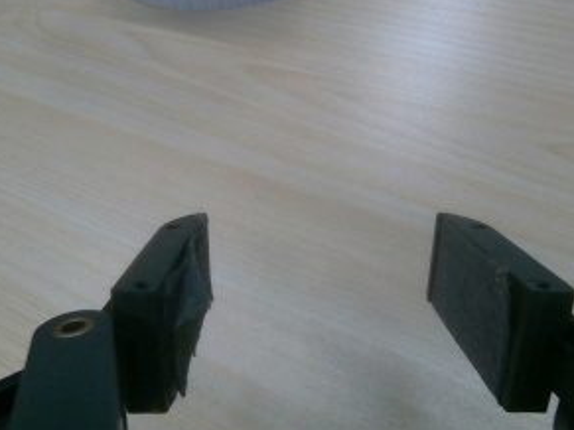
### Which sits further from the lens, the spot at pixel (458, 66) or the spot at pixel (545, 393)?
the spot at pixel (458, 66)

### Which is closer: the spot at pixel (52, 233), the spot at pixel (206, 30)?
the spot at pixel (52, 233)

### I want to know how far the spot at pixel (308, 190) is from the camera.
17.2 centimeters

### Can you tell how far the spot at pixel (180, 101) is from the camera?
20.7 centimeters

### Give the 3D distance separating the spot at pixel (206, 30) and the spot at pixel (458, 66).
13.5 centimeters

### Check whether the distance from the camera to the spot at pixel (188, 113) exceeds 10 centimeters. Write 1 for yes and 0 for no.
1

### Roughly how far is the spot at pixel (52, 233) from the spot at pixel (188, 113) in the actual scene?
8.0 centimeters

